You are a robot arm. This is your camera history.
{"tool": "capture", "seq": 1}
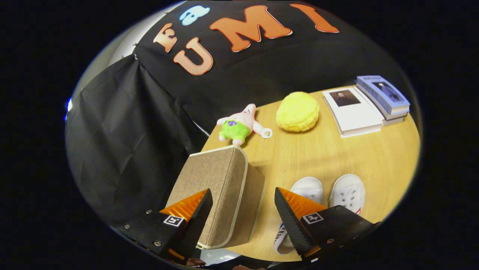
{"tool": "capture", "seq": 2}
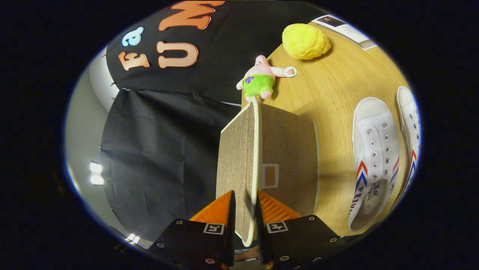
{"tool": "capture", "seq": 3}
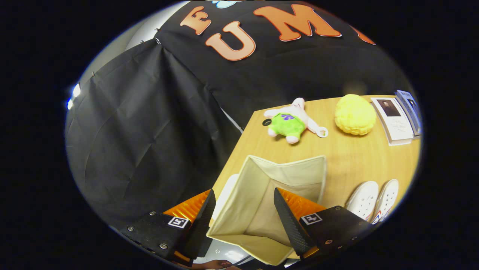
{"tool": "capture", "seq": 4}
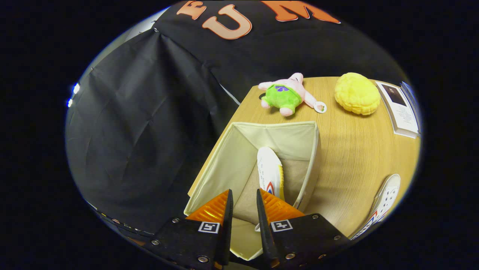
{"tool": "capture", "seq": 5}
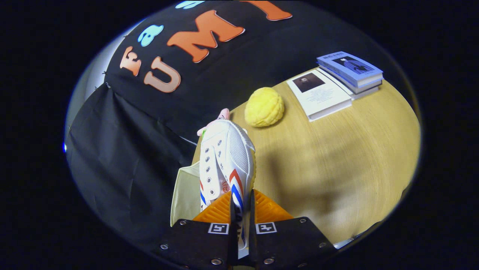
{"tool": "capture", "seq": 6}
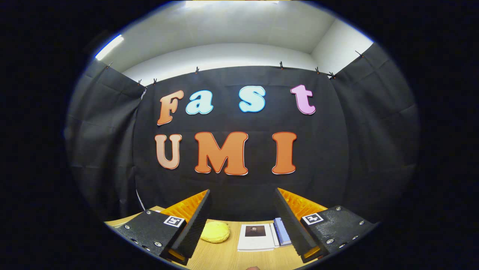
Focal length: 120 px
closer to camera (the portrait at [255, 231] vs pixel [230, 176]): the portrait at [255, 231]
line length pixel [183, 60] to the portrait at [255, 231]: 2513 millimeters
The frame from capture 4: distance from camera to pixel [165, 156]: 758 millimeters
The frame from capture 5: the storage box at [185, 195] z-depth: 369 millimeters
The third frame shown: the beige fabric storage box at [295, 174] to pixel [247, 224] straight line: 247 millimeters
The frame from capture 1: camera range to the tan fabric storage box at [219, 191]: 205 millimeters
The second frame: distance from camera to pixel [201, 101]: 1107 millimeters
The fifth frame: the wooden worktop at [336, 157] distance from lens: 244 millimeters
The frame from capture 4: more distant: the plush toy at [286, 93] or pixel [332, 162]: the plush toy at [286, 93]
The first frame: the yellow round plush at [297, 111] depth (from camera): 376 millimeters
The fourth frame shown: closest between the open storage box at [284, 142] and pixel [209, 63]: the open storage box at [284, 142]
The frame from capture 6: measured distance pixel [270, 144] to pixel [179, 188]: 834 millimeters
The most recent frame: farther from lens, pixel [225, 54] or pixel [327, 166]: pixel [225, 54]
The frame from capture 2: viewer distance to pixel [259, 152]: 150 millimeters
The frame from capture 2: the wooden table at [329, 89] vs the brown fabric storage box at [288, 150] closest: the brown fabric storage box
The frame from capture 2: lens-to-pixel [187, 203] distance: 788 millimeters
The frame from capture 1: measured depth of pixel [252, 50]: 512 millimeters
